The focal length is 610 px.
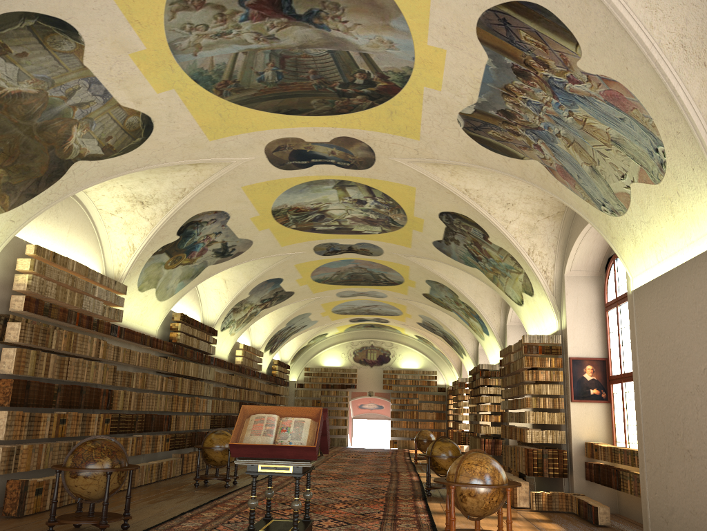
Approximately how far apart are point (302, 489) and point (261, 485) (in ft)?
4.52

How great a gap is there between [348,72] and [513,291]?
901 cm

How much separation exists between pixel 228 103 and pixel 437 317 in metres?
19.8

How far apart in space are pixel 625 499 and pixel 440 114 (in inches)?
346

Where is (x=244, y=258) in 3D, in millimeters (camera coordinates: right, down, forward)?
(-3529, -610, 19868)

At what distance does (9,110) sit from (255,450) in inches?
246

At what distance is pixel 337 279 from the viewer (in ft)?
84.6

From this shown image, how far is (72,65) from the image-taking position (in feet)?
29.8

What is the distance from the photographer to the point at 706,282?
7.53 m

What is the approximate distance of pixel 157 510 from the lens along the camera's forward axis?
11613 millimetres

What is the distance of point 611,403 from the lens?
13.5 metres

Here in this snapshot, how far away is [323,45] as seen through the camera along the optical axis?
9545mm

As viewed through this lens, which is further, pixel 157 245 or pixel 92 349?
pixel 157 245

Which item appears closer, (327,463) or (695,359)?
(695,359)

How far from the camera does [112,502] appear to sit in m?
12.4

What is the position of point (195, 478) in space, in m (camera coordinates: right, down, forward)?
(-3.99, 5.06, 15.48)

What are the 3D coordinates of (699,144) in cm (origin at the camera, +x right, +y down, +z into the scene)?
(395, -153, 700)

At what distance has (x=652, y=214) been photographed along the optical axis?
8649 mm

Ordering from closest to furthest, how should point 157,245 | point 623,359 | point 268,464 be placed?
point 268,464 < point 623,359 < point 157,245

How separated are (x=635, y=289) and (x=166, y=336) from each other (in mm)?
14321

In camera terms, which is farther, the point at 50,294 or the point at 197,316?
the point at 197,316

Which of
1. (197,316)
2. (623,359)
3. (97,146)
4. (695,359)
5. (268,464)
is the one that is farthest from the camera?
(197,316)

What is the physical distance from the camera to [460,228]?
15910mm
